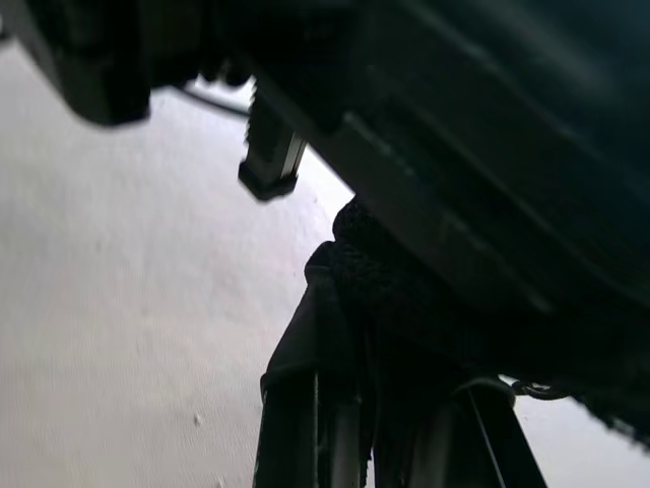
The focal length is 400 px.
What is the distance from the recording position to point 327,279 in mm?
79

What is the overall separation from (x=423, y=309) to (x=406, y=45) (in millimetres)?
38

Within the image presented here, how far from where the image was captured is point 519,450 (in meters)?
0.055

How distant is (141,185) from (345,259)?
16.2 centimetres

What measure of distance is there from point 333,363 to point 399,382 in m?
0.011

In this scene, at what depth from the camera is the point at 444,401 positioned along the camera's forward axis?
0.060 m

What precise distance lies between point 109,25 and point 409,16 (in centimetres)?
3.9

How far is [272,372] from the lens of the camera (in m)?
0.062

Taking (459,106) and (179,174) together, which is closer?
(459,106)

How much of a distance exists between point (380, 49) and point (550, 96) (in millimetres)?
19

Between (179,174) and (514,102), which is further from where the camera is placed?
(179,174)

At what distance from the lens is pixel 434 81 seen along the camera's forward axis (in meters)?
0.045

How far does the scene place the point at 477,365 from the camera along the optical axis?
0.060 metres

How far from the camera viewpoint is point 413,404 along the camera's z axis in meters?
0.061

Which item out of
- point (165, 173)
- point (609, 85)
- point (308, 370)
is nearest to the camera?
point (609, 85)

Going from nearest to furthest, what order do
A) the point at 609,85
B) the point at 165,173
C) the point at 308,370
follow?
the point at 609,85 → the point at 308,370 → the point at 165,173

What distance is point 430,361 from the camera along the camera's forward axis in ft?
0.206

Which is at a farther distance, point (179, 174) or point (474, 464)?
point (179, 174)

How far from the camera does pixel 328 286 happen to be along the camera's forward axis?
7.6cm

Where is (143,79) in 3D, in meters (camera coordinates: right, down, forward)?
(-0.027, -0.025, 0.061)

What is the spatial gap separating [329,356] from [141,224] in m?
0.152

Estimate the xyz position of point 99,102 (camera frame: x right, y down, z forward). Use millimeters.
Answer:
(-34, -22, 62)

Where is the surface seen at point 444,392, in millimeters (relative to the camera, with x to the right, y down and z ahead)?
(19, 22, 60)
